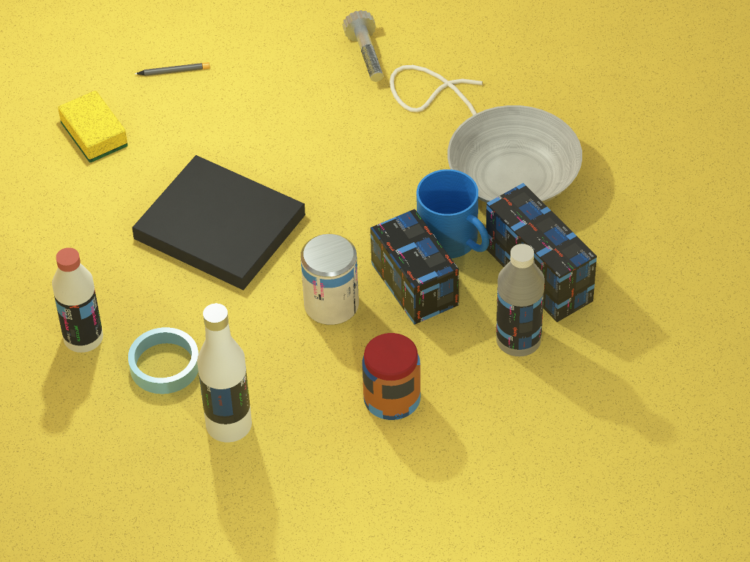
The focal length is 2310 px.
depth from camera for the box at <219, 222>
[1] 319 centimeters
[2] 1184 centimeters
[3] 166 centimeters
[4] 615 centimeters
1
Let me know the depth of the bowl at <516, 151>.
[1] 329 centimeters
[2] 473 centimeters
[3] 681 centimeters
1
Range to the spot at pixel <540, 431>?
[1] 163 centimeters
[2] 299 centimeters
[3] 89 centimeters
2
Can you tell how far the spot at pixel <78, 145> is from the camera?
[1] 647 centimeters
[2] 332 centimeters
2
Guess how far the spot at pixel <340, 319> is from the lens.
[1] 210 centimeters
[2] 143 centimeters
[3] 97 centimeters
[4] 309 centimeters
4
